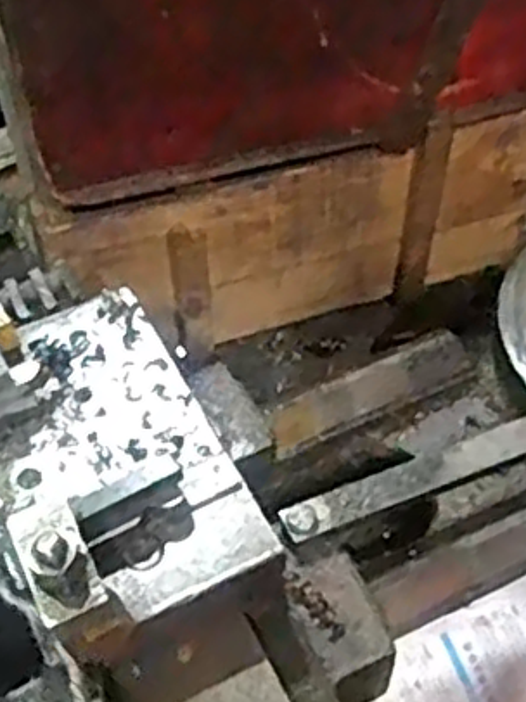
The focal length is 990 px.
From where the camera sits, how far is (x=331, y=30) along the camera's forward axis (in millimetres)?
563

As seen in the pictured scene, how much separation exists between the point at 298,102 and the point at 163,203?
0.103 m

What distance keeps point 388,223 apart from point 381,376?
0.548ft

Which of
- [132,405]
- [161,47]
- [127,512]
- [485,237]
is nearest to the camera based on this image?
[127,512]

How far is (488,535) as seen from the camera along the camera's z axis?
0.513 m

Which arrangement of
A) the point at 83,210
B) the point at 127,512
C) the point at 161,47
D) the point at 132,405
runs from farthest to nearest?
the point at 83,210, the point at 161,47, the point at 132,405, the point at 127,512

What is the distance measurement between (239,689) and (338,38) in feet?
1.171

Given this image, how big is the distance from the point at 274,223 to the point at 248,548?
29.2 cm

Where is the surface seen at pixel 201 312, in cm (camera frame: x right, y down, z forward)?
(-4.4, -2.7, 70.8)

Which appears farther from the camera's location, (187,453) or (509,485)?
(509,485)

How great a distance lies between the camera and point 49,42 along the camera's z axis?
0.519 meters

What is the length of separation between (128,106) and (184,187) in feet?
0.237

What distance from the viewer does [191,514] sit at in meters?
0.447

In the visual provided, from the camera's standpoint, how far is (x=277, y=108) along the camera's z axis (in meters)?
0.596

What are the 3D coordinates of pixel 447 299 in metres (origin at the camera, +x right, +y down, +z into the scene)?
(0.142, -0.039, 0.769)

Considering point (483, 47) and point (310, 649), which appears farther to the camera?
point (483, 47)

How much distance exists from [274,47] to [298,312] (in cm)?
23.8

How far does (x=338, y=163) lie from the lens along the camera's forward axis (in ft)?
2.121

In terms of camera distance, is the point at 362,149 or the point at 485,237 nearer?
the point at 362,149

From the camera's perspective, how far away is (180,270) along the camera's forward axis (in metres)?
0.671

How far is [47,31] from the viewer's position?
51.4cm

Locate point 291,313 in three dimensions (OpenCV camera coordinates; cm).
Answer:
(2.1, -2.8, 75.1)

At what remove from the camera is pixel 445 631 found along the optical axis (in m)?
0.577
